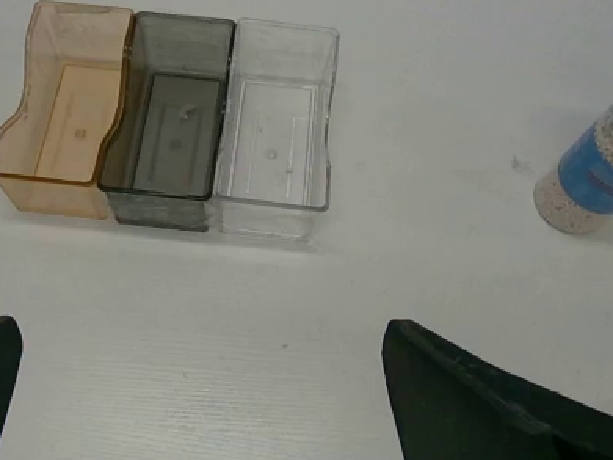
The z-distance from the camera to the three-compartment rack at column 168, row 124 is 50.9 cm.
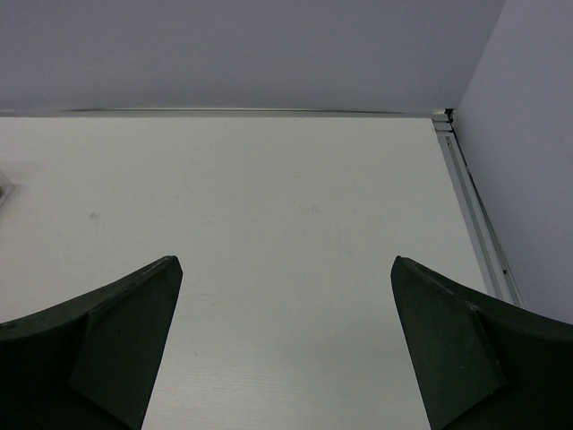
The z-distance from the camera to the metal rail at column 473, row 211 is 60.5 cm.
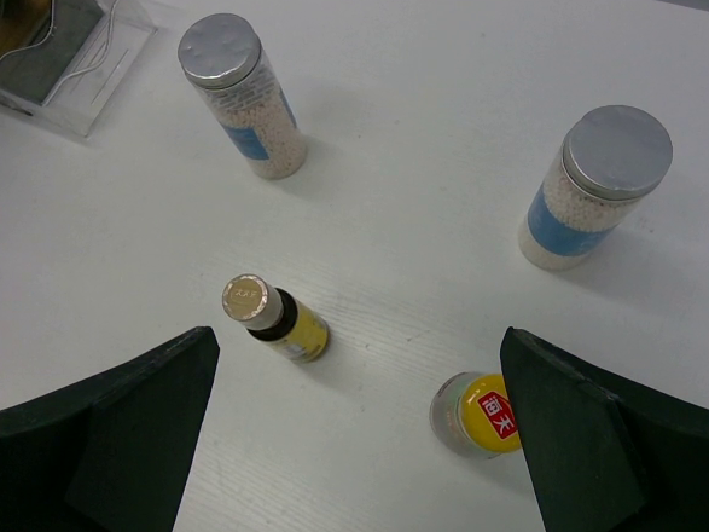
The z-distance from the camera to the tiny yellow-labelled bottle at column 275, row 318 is 28.7 cm.
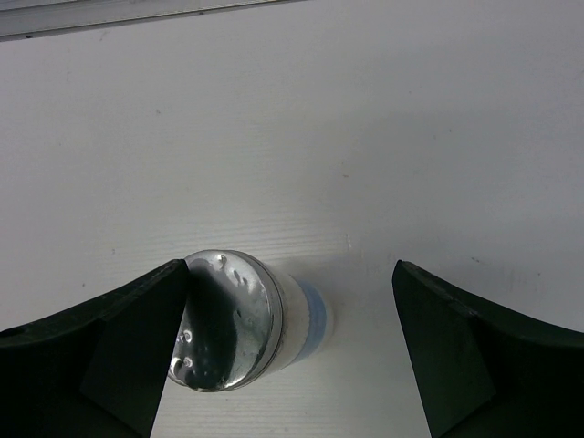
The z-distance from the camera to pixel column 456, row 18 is 30.2 cm.
